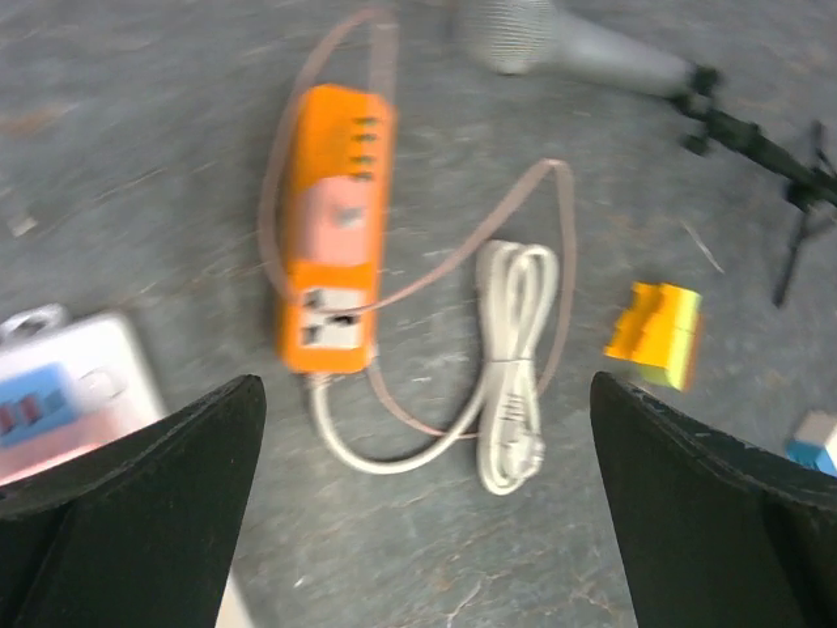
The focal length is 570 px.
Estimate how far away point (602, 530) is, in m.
0.47
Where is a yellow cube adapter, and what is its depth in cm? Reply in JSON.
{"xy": [653, 343], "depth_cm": 43.7}
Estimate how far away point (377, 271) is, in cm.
36.2
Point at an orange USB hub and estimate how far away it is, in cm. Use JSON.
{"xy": [336, 192], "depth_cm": 27.1}
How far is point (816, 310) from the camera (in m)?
0.59
